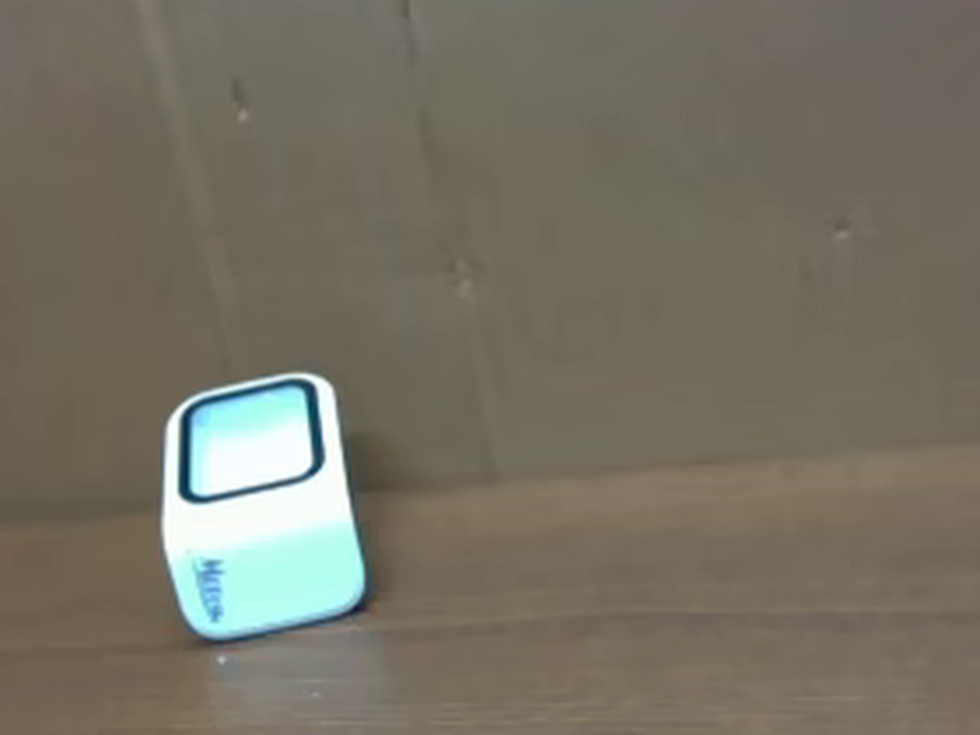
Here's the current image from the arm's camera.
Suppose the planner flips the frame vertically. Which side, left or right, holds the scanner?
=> Left.
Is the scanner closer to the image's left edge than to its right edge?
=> Yes.
